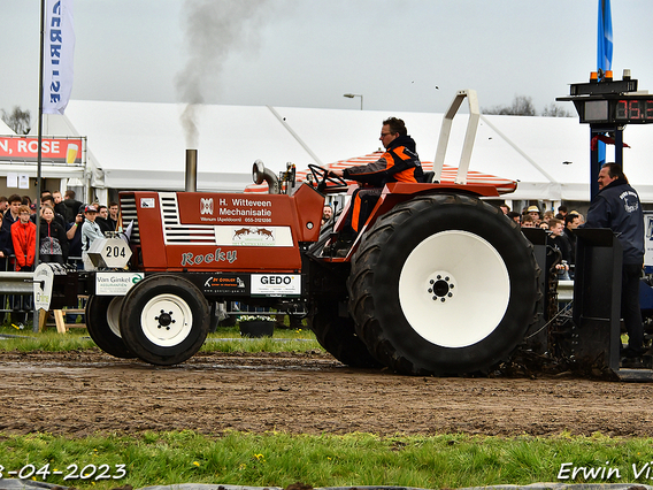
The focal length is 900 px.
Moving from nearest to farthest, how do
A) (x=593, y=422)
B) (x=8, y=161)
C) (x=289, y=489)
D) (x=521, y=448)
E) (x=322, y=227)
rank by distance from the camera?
(x=289, y=489) < (x=521, y=448) < (x=593, y=422) < (x=322, y=227) < (x=8, y=161)

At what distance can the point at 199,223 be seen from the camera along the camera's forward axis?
7.64 metres

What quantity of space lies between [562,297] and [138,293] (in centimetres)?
697

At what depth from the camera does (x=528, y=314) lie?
24.2 ft

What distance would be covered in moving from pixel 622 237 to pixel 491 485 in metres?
4.44

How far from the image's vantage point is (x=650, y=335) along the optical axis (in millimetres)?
8169

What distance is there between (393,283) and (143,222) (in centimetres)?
219

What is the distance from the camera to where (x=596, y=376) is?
761cm

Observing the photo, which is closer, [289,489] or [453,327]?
[289,489]

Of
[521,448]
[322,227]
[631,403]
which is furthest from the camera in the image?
[322,227]

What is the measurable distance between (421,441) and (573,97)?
637cm

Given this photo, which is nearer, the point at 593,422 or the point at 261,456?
the point at 261,456

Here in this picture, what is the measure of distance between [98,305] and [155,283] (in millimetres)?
1175

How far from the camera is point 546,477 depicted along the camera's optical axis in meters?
4.06

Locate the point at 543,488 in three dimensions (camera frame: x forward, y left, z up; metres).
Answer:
(3.80, -0.92, -1.03)

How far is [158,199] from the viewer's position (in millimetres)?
7599

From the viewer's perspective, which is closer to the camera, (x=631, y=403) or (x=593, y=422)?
(x=593, y=422)

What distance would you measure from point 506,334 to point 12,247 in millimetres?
7925

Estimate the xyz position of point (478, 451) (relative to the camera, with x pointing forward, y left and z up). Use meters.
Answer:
(4.31, -0.73, -0.99)

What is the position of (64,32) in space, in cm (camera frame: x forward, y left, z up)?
(1311, 382, 309)

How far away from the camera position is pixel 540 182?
19.5 meters

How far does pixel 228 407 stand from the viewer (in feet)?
17.9

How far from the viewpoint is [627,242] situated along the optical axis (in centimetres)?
771
